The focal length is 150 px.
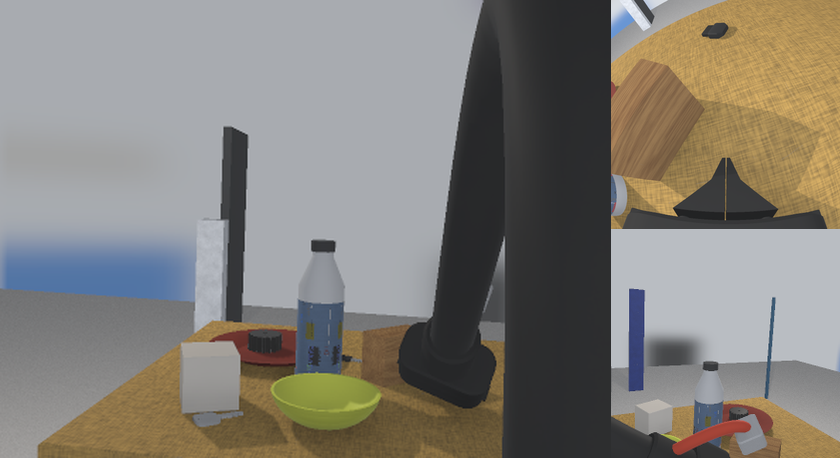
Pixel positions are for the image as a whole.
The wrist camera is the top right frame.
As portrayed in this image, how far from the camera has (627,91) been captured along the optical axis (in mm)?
90

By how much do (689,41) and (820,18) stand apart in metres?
0.198

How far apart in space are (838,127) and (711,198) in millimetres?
108

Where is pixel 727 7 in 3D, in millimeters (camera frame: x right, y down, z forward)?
(5, -194, 223)

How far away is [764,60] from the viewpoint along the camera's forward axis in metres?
0.146

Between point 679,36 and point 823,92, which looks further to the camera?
point 679,36

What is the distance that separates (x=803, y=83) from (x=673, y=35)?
22.0cm

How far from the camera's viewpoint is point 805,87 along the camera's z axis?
122 millimetres

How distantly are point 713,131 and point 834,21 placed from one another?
22.4 centimetres

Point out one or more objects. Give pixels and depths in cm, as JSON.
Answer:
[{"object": "plug", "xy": [715, 30], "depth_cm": 17.8}, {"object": "block", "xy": [645, 123], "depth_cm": 8.9}]

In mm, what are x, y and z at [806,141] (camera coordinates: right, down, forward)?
(62, 21, 103)

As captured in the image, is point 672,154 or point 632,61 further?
point 632,61

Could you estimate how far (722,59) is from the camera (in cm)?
16.3

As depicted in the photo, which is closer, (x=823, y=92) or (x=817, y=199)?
(x=817, y=199)

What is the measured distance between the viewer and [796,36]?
5.92 inches

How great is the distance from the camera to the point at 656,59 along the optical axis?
0.207 m

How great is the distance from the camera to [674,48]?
0.205 meters

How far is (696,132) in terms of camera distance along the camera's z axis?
13.3cm
